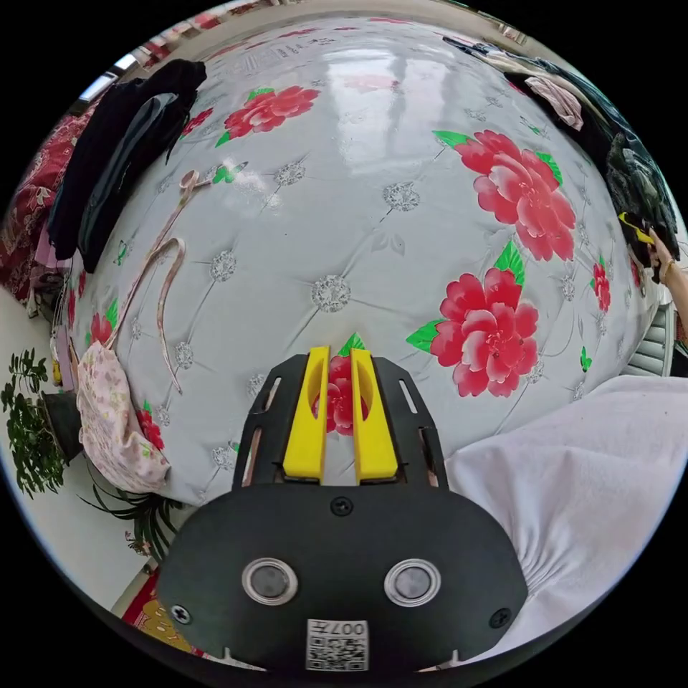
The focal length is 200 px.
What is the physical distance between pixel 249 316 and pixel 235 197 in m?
0.207

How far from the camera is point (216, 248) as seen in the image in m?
0.256

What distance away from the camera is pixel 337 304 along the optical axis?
249 millimetres

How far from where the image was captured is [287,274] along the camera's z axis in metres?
0.250

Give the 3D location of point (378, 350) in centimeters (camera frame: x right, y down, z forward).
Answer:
(3.8, 0.2, 25.0)

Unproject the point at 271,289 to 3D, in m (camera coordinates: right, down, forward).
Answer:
(-0.103, -0.081, 0.254)

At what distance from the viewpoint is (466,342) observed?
23.9 cm

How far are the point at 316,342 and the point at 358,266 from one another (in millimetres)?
110

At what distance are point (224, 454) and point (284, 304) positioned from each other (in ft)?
0.920

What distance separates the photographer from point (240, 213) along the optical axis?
0.246m

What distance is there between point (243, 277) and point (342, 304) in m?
0.150

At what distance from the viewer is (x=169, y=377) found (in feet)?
0.934

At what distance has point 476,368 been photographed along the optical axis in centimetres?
24.0

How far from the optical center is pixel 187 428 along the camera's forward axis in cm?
29.1

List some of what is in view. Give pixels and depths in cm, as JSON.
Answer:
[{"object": "table", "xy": [344, 215], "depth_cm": 23.4}]
